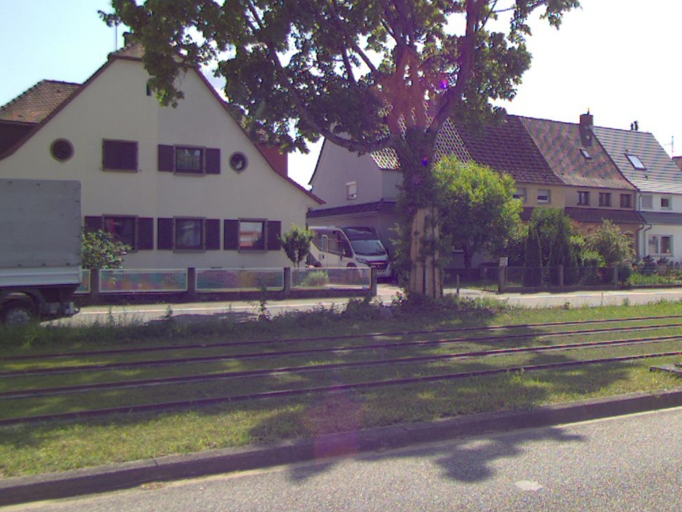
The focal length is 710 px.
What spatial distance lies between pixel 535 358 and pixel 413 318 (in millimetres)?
5272

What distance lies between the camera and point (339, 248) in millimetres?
35205

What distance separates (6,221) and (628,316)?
506 inches

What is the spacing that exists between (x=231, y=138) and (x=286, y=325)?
1722 cm

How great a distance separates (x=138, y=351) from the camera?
1104cm

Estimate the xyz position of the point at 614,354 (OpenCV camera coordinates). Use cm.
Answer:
(388, 135, 986)

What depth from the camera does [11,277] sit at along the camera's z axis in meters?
13.6

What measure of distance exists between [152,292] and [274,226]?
878 centimetres

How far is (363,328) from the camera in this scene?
13.4 metres

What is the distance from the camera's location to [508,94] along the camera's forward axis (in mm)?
19045

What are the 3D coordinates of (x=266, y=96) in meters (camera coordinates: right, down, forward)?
(-1.73, -3.65, 17.13)

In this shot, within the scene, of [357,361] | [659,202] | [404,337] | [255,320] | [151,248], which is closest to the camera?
[357,361]

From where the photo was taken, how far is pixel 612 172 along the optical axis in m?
46.1

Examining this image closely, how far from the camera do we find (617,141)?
4950 centimetres

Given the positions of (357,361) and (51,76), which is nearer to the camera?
(357,361)

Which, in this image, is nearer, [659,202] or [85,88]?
[85,88]

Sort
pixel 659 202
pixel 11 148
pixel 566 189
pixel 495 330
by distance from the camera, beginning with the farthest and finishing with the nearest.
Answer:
pixel 659 202
pixel 566 189
pixel 11 148
pixel 495 330

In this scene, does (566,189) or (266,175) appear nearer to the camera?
(266,175)

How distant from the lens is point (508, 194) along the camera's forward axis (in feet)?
118

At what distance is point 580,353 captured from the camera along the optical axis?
10319 millimetres

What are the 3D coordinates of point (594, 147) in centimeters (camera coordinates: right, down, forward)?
(1751, -720, 4772)

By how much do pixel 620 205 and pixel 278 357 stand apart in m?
40.2

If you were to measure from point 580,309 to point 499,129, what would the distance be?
29.4 m
